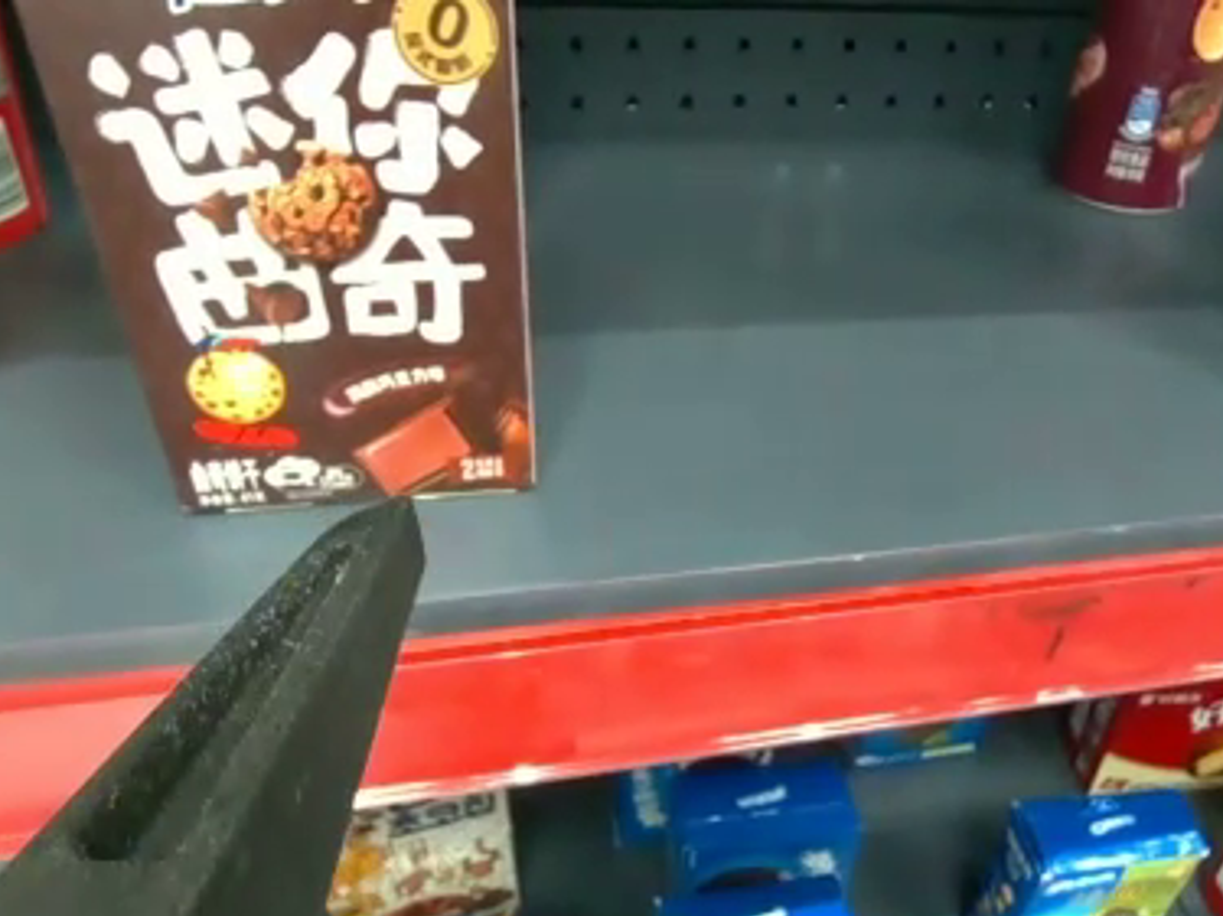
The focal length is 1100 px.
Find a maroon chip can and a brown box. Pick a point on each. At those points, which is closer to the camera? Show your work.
Maroon chip can: pixel (1159, 60), depth ≈ 43.5 cm
Brown box: pixel (288, 128), depth ≈ 21.9 cm
Depths: 21.9 < 43.5
Closer to the camera: brown box
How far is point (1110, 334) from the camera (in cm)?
40.1
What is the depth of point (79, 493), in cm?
28.1
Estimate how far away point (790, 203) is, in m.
0.453
